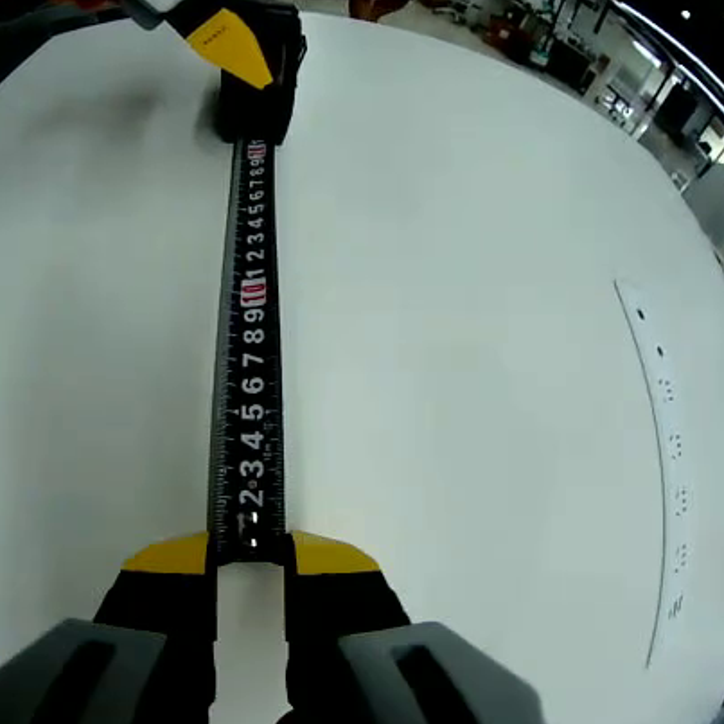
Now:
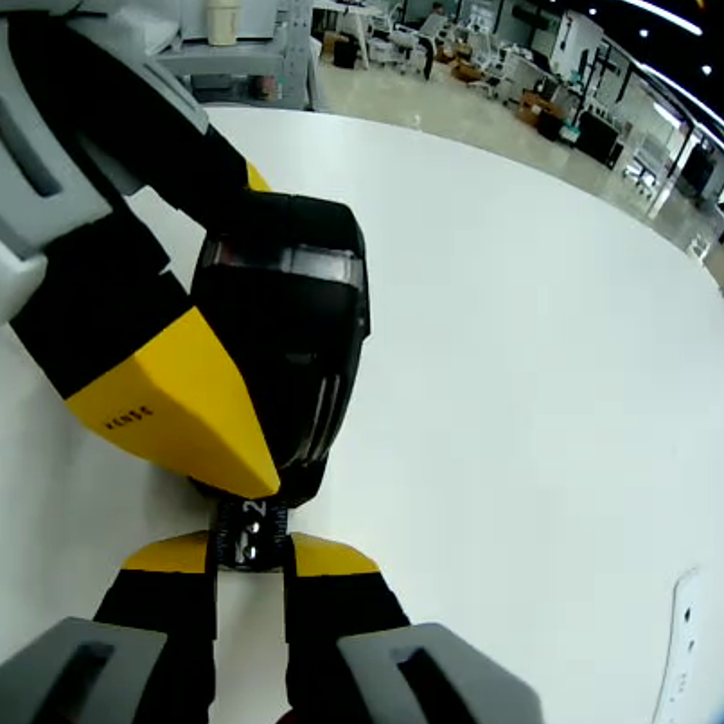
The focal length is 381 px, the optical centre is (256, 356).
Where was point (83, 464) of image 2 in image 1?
[149, 147]
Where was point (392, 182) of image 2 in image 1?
[336, 42]
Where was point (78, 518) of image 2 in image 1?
[147, 168]
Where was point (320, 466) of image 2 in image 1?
[294, 100]
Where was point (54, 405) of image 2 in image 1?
[125, 131]
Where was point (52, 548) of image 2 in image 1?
[128, 185]
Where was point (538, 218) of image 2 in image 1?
[454, 68]
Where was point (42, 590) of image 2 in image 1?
[119, 206]
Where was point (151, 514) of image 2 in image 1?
[197, 158]
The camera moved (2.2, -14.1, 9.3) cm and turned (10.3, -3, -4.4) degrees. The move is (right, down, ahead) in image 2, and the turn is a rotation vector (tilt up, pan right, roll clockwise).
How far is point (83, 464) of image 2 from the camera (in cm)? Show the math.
In image 1: (149, 147)
Lens distortion: too large to triangulate
Estimated depth: about 13.8 cm
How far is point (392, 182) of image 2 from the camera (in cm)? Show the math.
In image 1: (336, 42)
Lens distortion: too large to triangulate
Estimated depth: about 26.1 cm
